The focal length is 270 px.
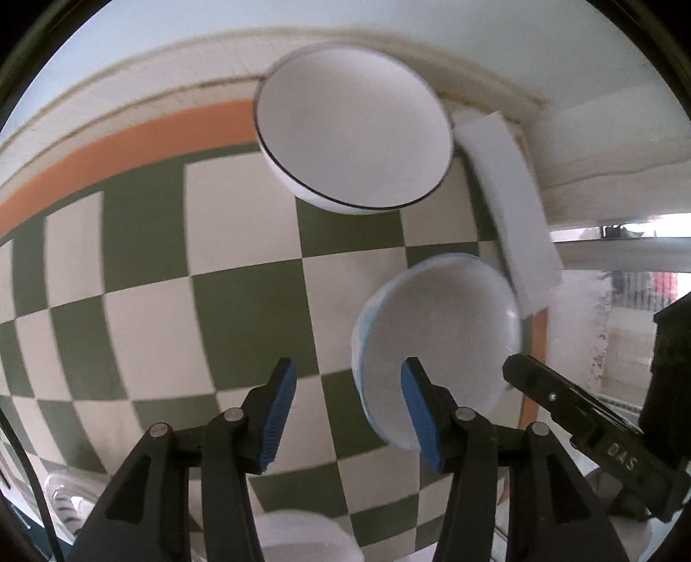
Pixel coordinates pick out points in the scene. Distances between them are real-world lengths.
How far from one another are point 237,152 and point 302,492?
0.260m

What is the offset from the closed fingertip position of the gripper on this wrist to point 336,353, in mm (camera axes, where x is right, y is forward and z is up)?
(-8, 44, -6)

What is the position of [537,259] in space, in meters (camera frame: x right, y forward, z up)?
(0.185, 0.212, 0.033)

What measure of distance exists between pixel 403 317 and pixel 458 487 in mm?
135

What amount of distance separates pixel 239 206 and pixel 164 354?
0.355 ft

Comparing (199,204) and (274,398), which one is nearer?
(274,398)

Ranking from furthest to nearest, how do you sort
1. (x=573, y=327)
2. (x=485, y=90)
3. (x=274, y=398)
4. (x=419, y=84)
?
(x=573, y=327), (x=485, y=90), (x=419, y=84), (x=274, y=398)

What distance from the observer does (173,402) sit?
14.2 centimetres

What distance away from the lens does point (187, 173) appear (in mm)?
140

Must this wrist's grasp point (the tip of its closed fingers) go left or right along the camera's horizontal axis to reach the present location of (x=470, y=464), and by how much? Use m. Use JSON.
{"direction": "right", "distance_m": 0.032}

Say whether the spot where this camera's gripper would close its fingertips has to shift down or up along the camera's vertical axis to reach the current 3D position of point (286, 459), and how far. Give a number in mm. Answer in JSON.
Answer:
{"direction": "down", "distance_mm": 89}

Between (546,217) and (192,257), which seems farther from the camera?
(546,217)

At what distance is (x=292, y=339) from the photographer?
0.165 metres

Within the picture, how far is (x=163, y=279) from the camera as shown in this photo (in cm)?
14.0

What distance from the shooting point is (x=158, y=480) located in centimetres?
4.1

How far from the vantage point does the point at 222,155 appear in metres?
0.146

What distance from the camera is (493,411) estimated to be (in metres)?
0.223

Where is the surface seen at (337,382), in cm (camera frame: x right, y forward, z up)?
(-0.7, 17.5, -6.1)

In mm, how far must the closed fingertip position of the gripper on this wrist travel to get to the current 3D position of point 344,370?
49

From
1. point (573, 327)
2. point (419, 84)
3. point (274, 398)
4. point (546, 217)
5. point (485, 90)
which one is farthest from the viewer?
point (573, 327)

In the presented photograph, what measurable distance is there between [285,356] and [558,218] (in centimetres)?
35.8

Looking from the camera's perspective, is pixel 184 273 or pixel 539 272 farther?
pixel 539 272

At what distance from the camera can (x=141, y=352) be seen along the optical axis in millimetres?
135

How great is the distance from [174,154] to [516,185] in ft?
0.924

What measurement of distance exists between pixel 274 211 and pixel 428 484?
10.90 inches

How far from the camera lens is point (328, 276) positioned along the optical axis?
0.560ft

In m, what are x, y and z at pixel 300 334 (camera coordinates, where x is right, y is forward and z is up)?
(-0.030, 0.167, -0.027)
